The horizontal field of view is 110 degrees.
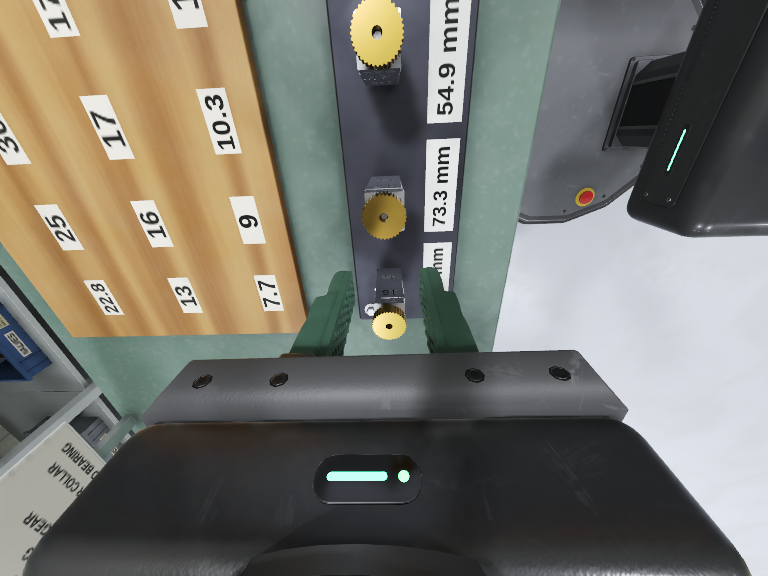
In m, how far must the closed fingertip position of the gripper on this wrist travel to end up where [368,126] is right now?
0.131

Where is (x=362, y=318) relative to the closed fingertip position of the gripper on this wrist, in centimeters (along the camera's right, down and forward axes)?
(-2.5, 3.6, 13.5)

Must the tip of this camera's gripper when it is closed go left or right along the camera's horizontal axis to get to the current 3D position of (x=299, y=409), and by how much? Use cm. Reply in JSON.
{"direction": "left", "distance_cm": 2.1}

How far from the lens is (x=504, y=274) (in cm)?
28.6

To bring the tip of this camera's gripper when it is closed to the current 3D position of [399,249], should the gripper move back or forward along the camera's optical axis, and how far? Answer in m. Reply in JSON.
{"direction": "forward", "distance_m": 0.095}

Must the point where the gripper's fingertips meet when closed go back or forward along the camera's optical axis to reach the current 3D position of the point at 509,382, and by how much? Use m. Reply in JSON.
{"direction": "back", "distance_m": 0.098}

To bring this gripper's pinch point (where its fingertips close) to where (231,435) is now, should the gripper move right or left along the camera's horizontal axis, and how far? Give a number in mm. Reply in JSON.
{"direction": "left", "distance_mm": 34}

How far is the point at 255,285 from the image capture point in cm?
28.7

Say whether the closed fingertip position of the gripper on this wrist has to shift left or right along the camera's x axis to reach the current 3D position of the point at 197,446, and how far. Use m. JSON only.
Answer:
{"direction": "left", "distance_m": 0.040}

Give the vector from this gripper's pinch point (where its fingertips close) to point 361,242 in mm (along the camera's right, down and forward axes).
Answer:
(-23, -40, 92)

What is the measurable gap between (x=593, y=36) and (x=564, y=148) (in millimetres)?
210

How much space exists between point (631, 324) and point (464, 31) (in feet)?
5.010

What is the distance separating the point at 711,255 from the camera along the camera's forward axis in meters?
1.062

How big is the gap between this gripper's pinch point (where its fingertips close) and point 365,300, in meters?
0.126

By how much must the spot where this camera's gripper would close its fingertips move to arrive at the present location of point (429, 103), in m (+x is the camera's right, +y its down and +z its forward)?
(0.032, -0.134, 0.038)

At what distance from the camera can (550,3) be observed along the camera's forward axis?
18.6 cm

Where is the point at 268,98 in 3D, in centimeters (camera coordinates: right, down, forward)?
(-9.2, -15.0, 21.7)

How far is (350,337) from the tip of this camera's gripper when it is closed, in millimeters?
185

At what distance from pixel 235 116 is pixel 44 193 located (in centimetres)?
19.8

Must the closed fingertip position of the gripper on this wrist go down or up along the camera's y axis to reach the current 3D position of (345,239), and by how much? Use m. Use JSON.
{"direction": "up", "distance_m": 0.046}
